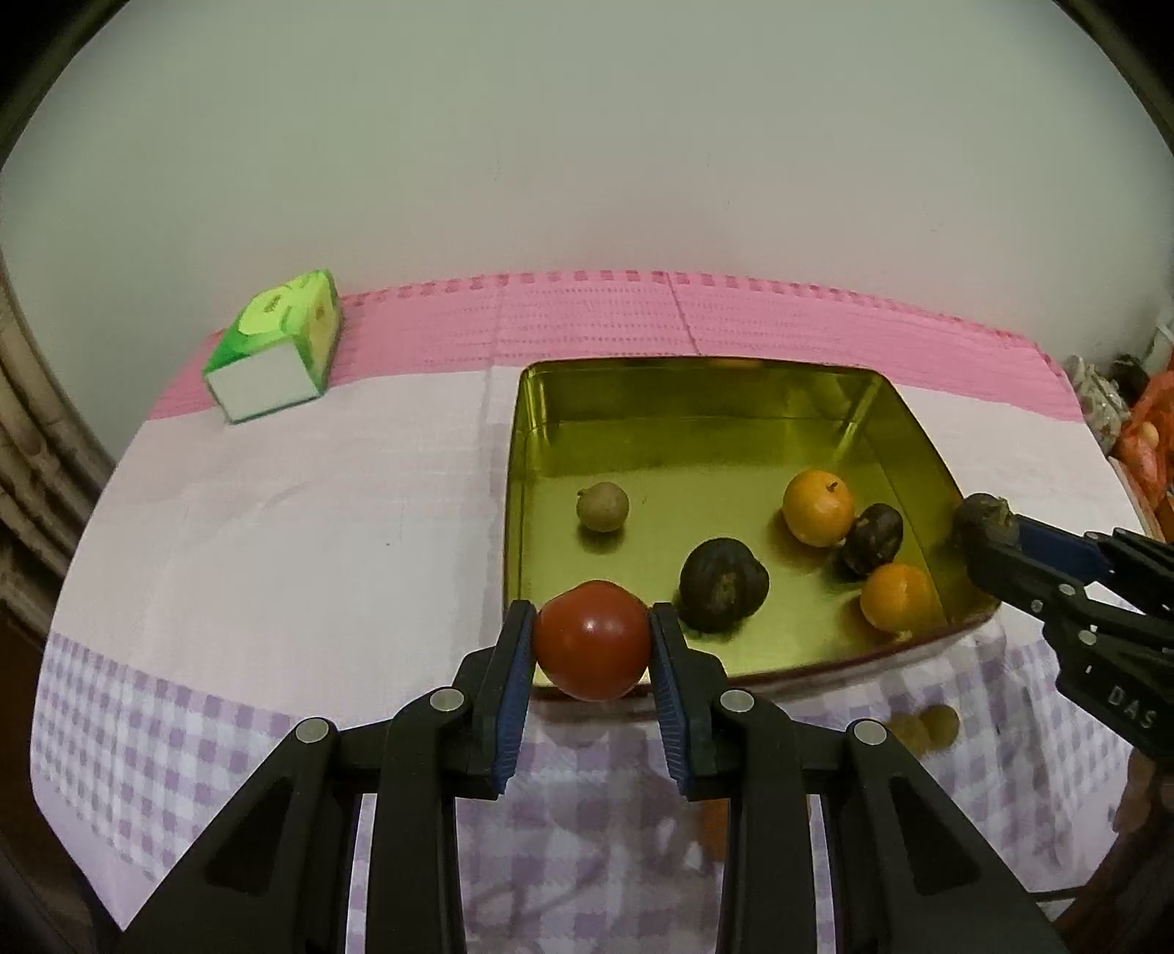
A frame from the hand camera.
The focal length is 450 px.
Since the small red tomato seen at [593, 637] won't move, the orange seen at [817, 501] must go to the left in the image to meet it.
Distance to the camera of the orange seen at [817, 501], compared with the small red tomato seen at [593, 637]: farther.
